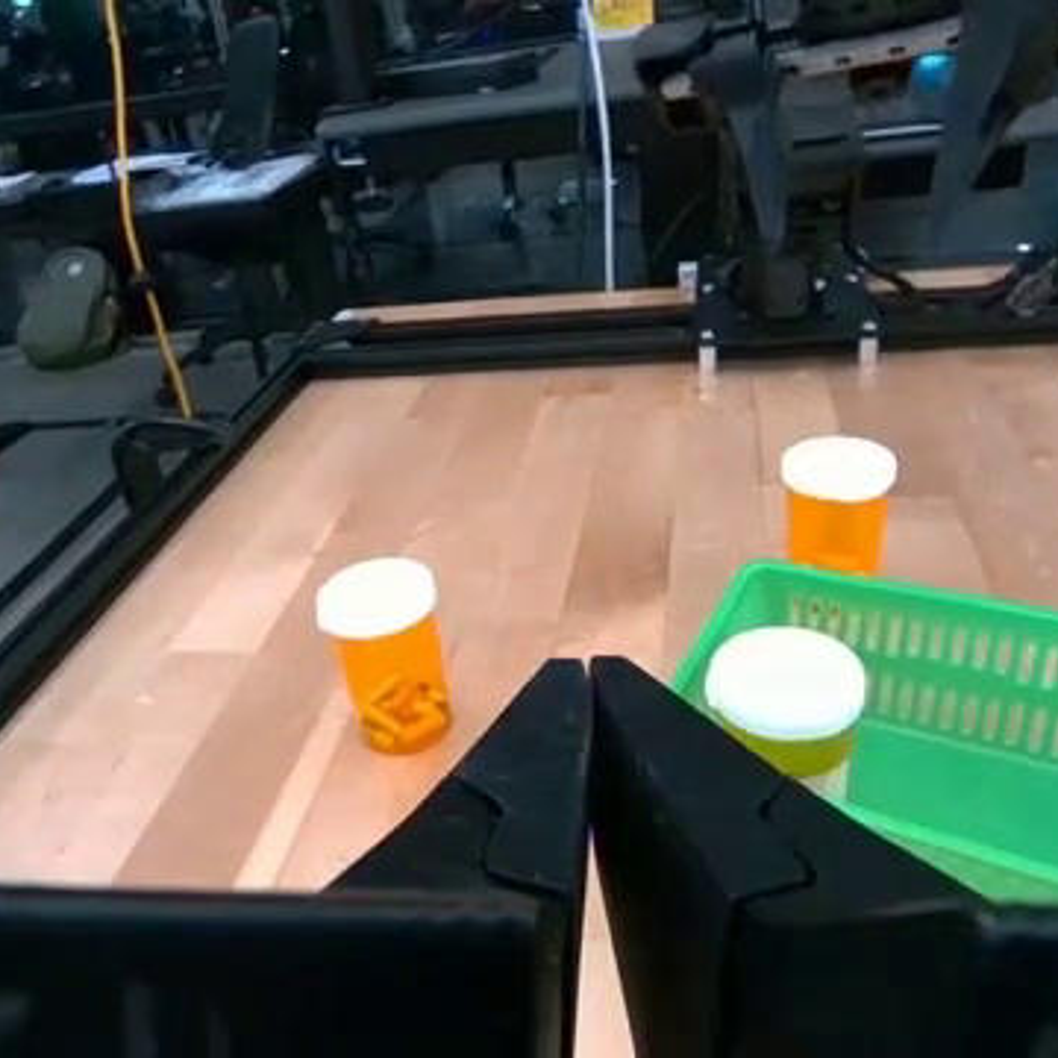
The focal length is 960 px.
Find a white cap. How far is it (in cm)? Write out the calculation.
Location: (789, 686)
Edge pixels: (706, 683), (865, 683)
Apparent span = 865 - 706 = 159 px
Actual span ≈ 4.5 cm
Distance from the camera = focal length × actual span / apparent span = 960 × 4.5 / 159 = 27.2 cm
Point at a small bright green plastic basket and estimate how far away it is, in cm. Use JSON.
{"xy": [1056, 733], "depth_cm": 32.2}
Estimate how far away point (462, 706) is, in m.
0.394
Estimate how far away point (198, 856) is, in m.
0.342
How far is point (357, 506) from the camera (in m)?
0.560
